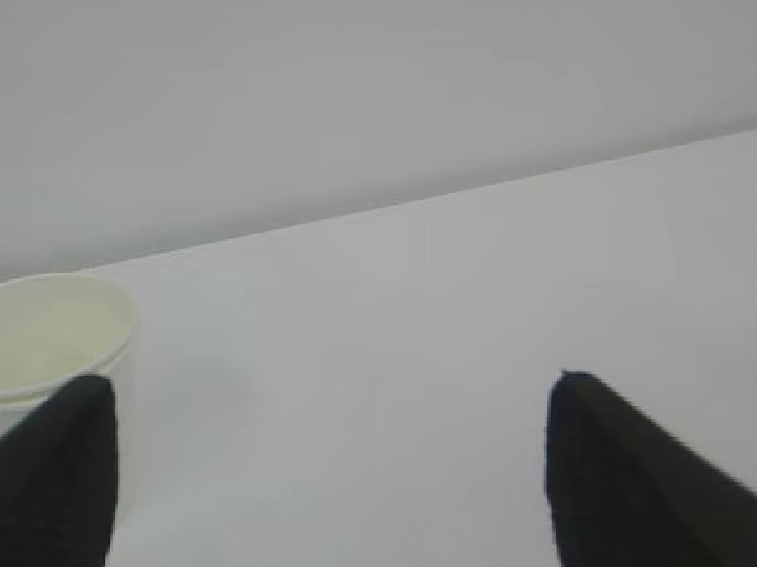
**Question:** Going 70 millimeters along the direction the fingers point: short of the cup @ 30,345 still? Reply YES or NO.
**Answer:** YES

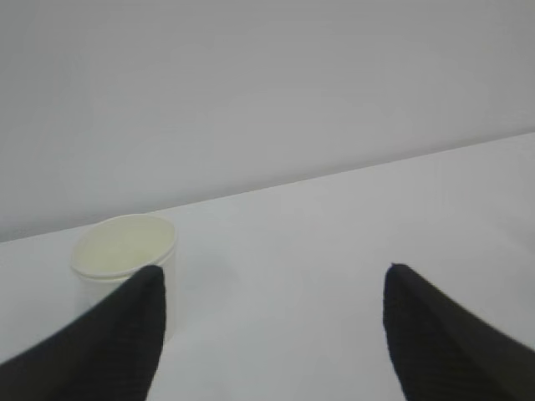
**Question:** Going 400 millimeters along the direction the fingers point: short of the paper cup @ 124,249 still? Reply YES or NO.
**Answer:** NO

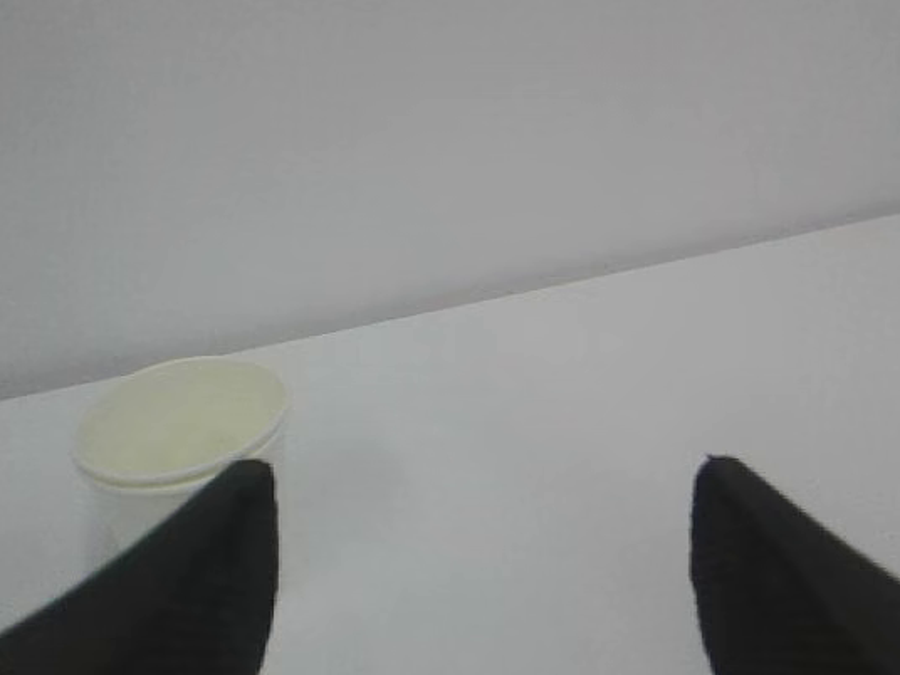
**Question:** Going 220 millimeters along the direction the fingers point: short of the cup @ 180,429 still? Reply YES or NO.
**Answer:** NO

